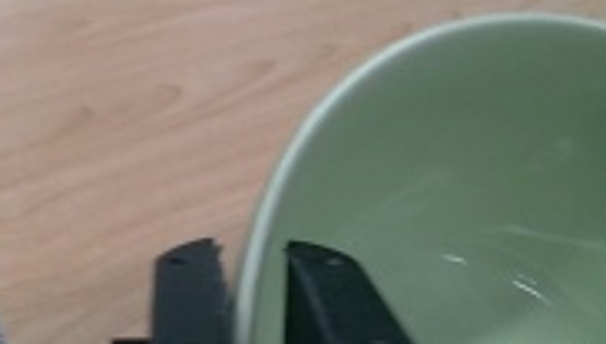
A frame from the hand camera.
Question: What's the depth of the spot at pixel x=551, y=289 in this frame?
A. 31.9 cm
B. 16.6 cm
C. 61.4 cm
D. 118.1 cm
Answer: B. 16.6 cm

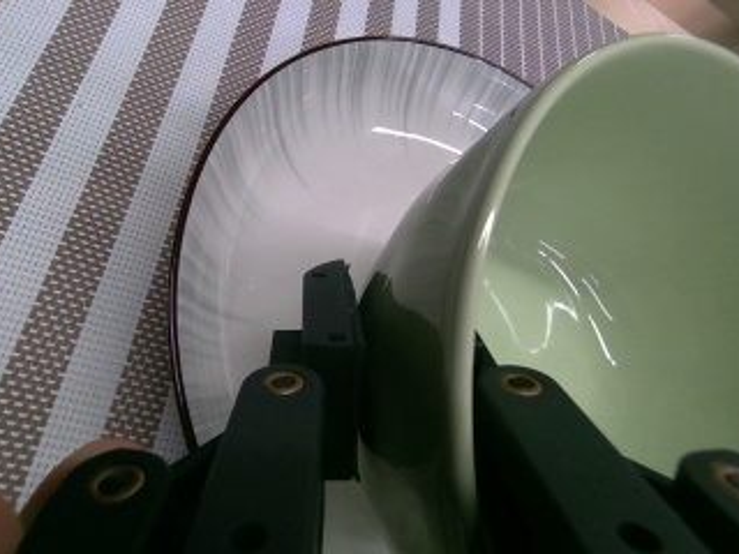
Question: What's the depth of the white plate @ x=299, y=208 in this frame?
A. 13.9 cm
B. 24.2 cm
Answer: A. 13.9 cm

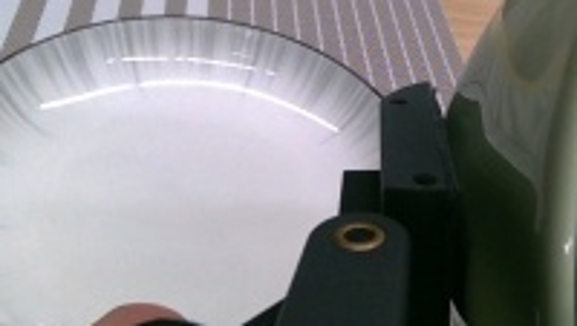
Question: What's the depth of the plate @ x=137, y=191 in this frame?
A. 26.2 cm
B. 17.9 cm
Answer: A. 26.2 cm

